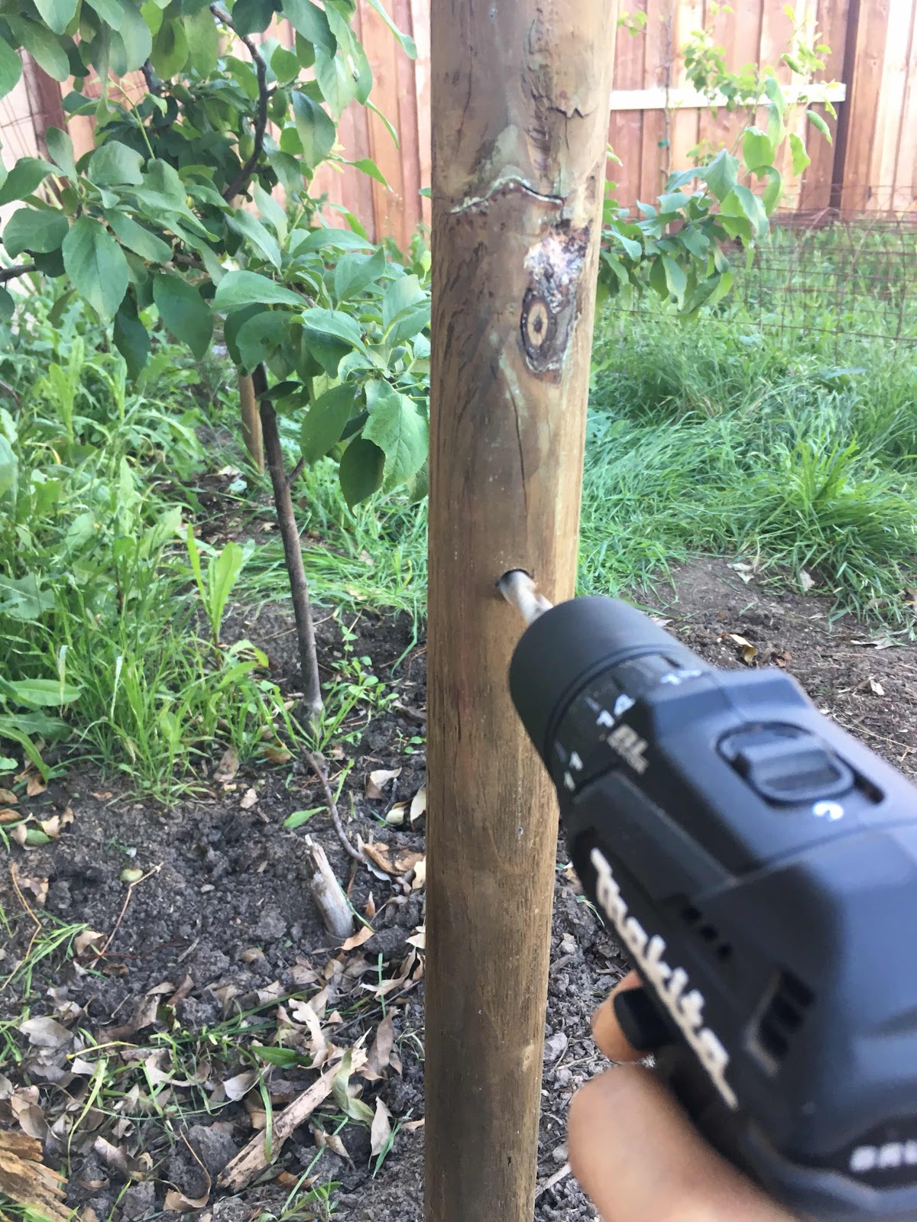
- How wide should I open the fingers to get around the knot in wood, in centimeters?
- About 3.1 centimetres.
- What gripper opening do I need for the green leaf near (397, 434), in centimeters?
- About 4.5 centimetres.
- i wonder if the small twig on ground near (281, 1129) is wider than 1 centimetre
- Yes.
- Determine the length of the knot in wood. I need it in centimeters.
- About 8.6 centimetres.
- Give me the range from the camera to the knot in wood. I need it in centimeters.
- About 66.9 centimetres.
